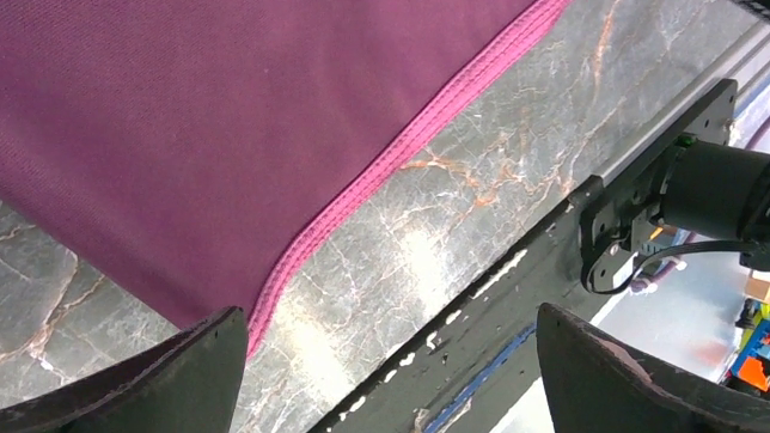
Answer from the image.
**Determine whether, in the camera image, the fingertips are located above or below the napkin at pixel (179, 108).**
below

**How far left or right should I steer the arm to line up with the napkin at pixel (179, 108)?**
5.9 centimetres left

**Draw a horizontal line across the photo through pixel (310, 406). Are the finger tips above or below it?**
above

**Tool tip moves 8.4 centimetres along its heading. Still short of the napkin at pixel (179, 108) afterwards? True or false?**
false

